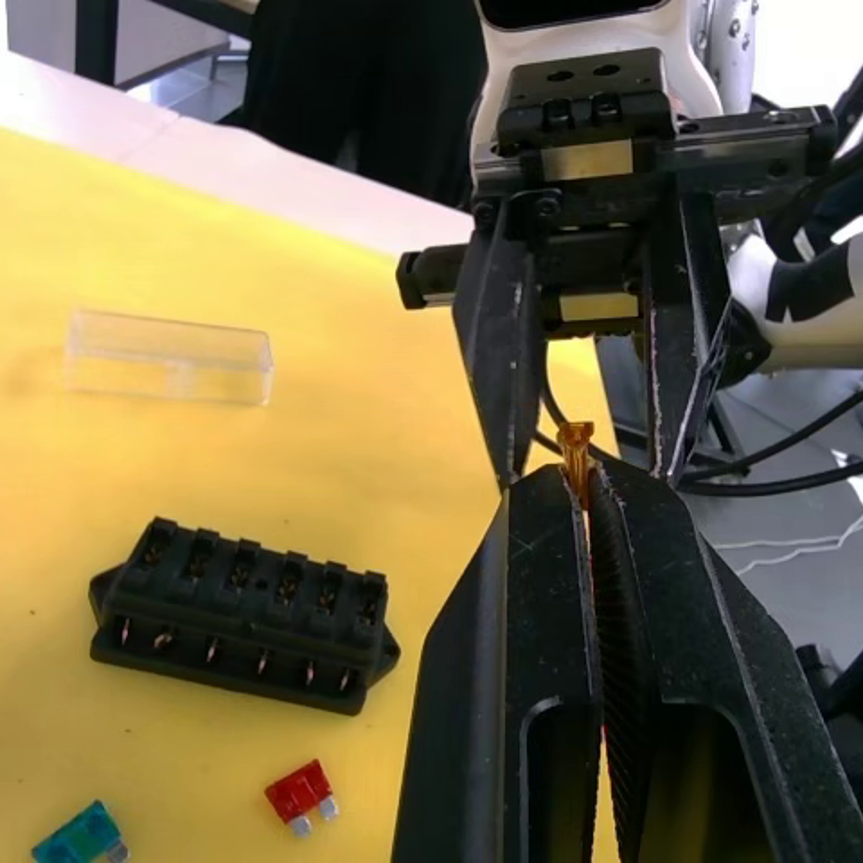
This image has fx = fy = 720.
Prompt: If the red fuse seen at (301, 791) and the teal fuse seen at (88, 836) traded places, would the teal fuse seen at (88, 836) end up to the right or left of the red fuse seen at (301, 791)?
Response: right

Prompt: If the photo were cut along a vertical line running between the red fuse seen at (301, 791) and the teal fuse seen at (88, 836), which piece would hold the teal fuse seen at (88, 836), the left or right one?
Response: left

